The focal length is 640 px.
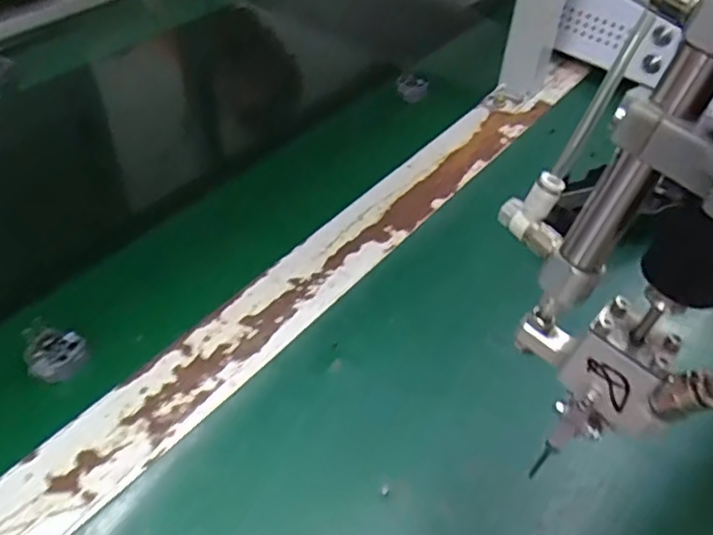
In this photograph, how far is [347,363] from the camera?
351 mm

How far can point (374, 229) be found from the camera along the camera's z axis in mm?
429

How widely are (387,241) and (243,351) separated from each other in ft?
0.41

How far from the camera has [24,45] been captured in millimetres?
694

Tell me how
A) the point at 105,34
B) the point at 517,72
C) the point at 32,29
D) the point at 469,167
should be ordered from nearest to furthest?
the point at 469,167, the point at 517,72, the point at 32,29, the point at 105,34

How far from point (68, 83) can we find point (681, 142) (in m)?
0.73

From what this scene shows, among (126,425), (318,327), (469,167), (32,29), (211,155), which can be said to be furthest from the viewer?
(211,155)

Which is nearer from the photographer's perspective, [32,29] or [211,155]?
[32,29]

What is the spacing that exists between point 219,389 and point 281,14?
63.8cm

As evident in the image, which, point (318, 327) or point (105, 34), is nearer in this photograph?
point (318, 327)

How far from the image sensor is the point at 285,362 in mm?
344

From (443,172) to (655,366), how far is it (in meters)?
0.32

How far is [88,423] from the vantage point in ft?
1.04

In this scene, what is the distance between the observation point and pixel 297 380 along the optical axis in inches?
13.35

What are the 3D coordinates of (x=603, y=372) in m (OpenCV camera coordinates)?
(0.072, 0.031, 0.186)

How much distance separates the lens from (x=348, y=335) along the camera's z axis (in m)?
0.36

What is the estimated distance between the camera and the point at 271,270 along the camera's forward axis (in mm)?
397

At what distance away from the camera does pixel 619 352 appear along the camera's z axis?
0.18m

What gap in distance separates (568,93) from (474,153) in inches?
4.88

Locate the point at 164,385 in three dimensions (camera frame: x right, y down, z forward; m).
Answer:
(-0.099, 0.061, 0.334)

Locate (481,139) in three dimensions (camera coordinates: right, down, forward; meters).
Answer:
(0.101, -0.104, 0.517)

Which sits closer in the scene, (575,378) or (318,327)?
(575,378)

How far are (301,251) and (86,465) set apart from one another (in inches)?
6.85
